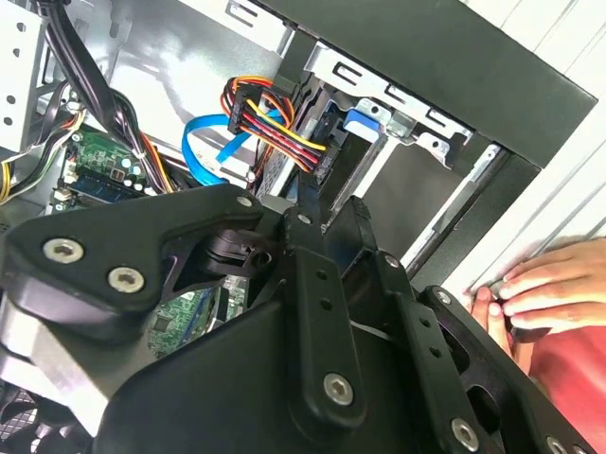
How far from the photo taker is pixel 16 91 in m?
0.155

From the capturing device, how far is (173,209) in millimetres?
95

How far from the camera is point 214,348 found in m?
0.070

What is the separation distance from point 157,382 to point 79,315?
0.019m

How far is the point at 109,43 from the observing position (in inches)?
9.40

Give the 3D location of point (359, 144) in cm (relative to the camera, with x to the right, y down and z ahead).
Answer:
(2.9, -4.0, 18.7)

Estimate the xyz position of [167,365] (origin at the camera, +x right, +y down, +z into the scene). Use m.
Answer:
(-0.023, 0.024, 0.064)

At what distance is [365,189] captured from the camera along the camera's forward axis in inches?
7.81

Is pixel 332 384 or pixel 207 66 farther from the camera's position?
pixel 207 66

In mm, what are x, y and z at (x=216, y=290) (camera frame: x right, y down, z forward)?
(-85, 67, 376)

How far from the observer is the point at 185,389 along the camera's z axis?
0.061 metres

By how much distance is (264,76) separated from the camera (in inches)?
12.25

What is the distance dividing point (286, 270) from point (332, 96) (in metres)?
0.116

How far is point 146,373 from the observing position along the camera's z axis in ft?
0.202

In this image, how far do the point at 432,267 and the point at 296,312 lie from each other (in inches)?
5.56

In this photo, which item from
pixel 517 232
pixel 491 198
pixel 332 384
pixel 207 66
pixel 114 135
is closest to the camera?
pixel 332 384

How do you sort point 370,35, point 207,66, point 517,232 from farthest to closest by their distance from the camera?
point 517,232
point 207,66
point 370,35

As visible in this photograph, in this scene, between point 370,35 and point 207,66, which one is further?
point 207,66

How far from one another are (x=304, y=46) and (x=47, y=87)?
189mm

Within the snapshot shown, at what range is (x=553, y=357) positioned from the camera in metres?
0.532

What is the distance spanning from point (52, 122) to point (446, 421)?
274mm

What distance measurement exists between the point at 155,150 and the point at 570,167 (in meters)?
0.391

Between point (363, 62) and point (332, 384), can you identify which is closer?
point (332, 384)
